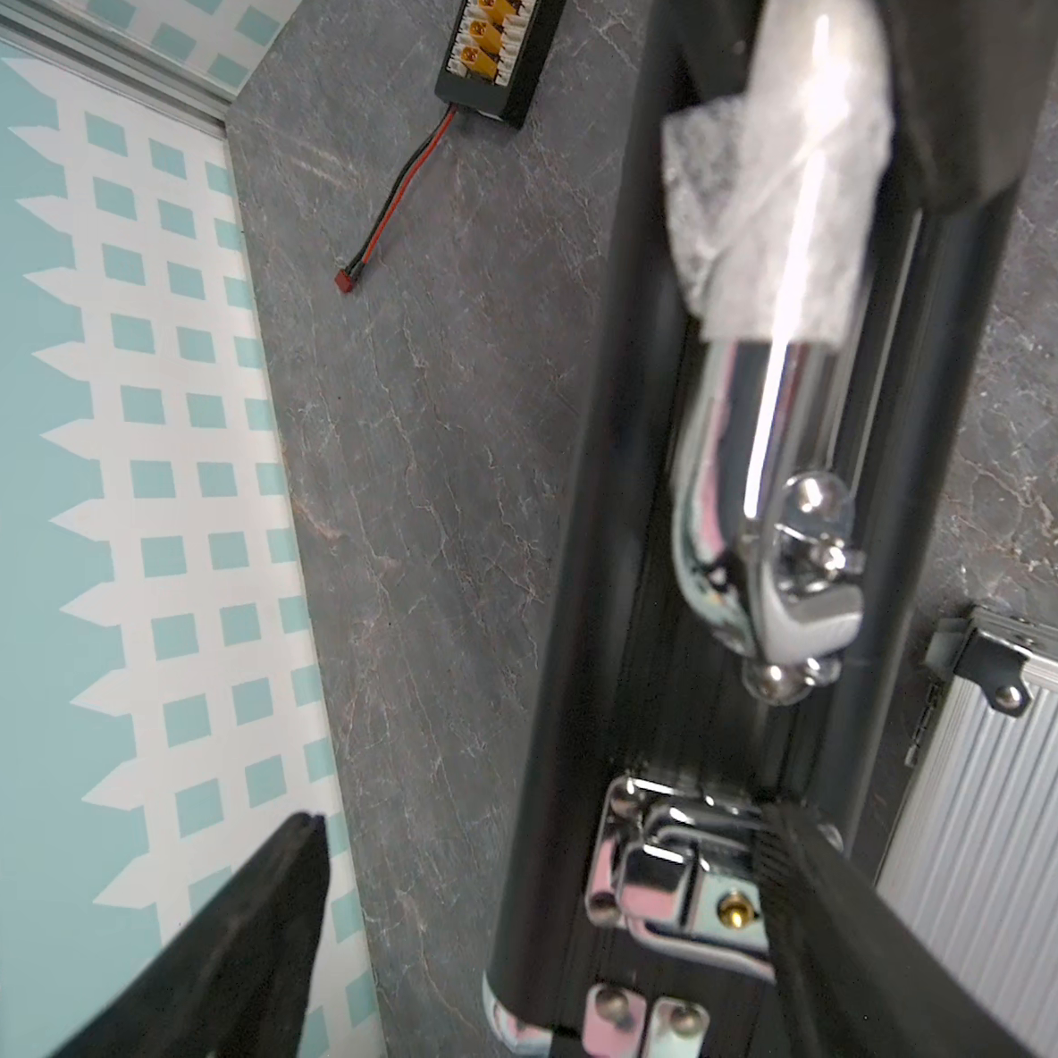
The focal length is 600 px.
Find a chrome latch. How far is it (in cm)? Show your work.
Location: (670, 888)
Opposite edges: (674, 956), (710, 796)
Apparent span = sqrt((710 - 674)^2 + (956 - 796)^2) = 164 px
Real span ≈ 2.6 cm
Distance = focal length * real span / apparent span = 600 * 2.6 / 164 = 9.5 cm
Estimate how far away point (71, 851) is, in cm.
38.6
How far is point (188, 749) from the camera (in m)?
0.452
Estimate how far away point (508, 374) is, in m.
0.376
